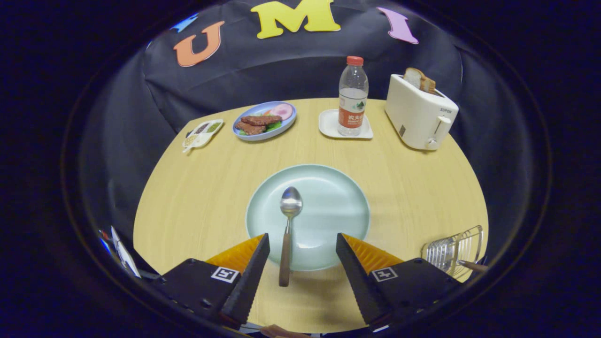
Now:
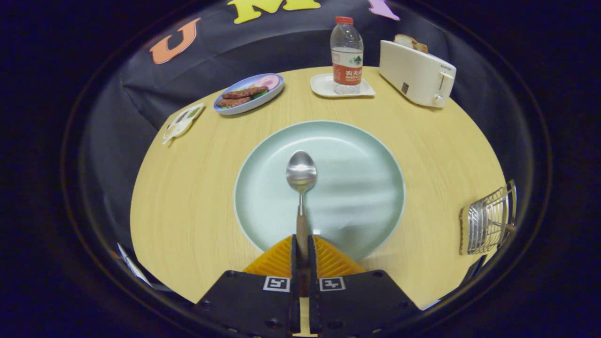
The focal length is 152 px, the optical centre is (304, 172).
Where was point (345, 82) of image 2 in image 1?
[347, 125]
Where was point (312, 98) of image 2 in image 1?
[318, 136]
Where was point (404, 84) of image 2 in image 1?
[402, 127]
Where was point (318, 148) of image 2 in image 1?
[311, 186]
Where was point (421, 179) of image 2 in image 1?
[390, 218]
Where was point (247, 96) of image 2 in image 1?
[262, 125]
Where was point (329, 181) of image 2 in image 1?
[315, 212]
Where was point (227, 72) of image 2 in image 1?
[247, 90]
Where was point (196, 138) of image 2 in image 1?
[214, 155]
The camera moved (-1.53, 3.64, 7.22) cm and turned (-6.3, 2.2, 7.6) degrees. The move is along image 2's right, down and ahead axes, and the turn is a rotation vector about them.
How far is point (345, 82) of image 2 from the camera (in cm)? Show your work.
Match in image 1: (347, 125)
Lens distortion: too large to triangulate
Depth by eye ≈ 25.0 cm
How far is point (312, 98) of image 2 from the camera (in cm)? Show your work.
Match in image 1: (318, 136)
Lens distortion: too large to triangulate
Depth by eye ≈ 30.1 cm
